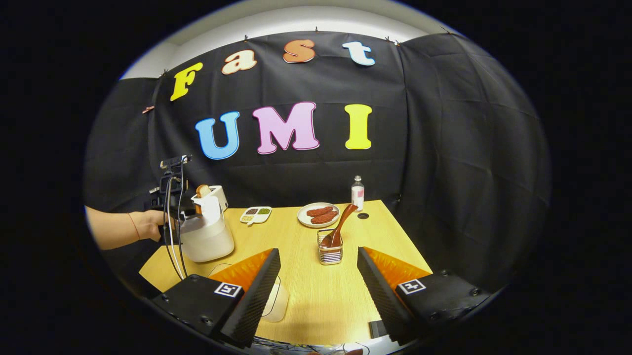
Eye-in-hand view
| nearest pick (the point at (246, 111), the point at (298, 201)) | The point at (246, 111). |
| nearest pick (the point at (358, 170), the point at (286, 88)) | The point at (286, 88). |
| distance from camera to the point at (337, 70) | 72.0 centimetres. |
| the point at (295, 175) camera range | 92.1 centimetres. |
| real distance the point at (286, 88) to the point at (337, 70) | 34.2 centimetres. |
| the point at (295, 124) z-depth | 82.2 centimetres. |
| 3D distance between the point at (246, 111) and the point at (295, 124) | 31.0 centimetres. |
